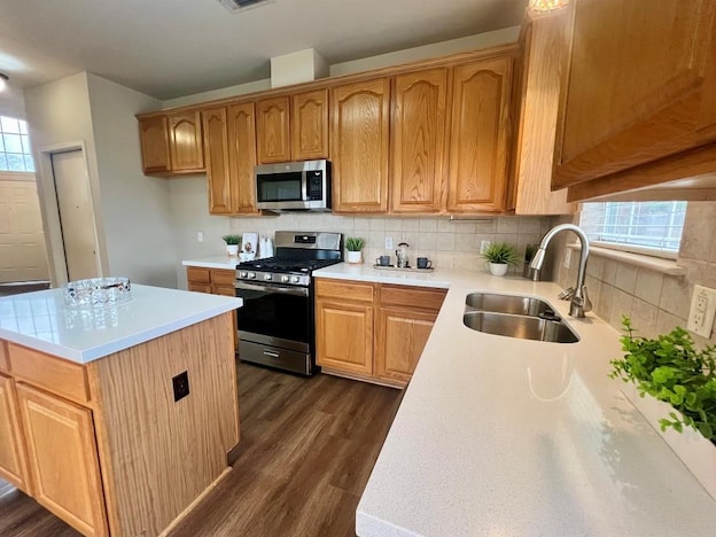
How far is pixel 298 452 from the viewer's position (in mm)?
1759

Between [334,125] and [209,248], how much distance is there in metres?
2.13

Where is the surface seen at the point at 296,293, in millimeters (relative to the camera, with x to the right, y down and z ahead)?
(-493, 198, 2462)

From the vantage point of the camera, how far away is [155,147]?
3.27 metres

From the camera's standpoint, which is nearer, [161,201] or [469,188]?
[469,188]

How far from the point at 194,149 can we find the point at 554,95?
3.06m

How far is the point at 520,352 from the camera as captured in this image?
0.97 m

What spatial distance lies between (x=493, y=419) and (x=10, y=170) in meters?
9.12

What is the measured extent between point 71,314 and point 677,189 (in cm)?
206

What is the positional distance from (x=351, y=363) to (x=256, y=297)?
98 cm

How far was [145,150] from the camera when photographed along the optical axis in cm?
333

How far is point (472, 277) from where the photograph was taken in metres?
2.25

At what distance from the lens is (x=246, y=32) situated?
2299mm

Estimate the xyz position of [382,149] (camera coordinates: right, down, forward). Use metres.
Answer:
(0.19, -0.91, 2.37)

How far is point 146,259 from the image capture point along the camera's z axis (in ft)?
11.4

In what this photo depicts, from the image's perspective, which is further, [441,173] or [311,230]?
[311,230]

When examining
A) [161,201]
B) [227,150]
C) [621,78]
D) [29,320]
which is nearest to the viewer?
[621,78]

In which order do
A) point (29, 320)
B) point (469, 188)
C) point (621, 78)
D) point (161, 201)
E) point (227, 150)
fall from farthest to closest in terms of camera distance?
point (161, 201) > point (227, 150) > point (469, 188) > point (29, 320) > point (621, 78)

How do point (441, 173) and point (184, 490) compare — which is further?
point (441, 173)

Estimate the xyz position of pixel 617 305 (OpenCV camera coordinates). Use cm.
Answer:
(98, 14, 116)

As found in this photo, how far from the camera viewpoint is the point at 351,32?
2.28 metres

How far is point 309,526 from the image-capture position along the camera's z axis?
4.38ft

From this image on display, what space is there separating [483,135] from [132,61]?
3.03 m
